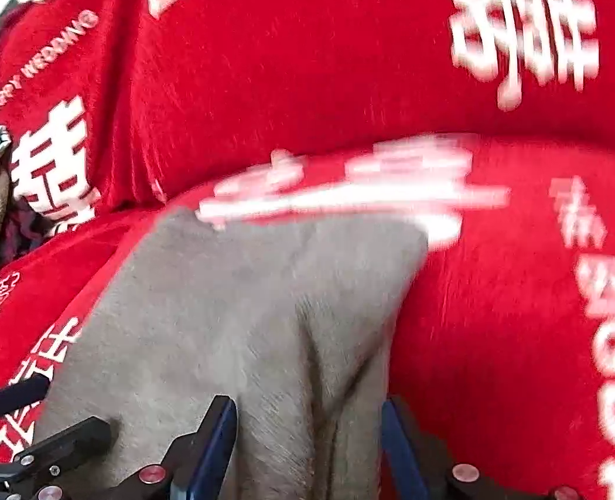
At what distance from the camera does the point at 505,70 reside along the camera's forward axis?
323mm

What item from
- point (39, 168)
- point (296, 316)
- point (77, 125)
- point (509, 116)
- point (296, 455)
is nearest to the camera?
point (296, 455)

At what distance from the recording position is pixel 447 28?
1.057ft

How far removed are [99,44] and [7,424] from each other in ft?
1.911

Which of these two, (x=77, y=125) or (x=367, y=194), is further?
(x=77, y=125)

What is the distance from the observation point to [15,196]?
67.0 centimetres

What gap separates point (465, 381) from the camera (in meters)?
0.157

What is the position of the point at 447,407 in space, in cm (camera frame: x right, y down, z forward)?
(6.7, 7.2, 15.0)

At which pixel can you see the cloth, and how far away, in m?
(258,325), 0.158 m

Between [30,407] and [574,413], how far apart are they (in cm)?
43.5

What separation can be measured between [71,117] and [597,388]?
0.808m

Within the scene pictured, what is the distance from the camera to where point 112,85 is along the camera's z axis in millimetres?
506

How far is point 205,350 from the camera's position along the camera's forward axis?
6.34 inches

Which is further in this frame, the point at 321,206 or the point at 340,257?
the point at 321,206

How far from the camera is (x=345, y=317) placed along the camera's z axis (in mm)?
150

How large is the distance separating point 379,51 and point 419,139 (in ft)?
0.406

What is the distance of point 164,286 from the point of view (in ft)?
0.688

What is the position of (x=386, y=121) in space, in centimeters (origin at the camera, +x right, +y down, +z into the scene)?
(9.5, -15.9, 41.3)
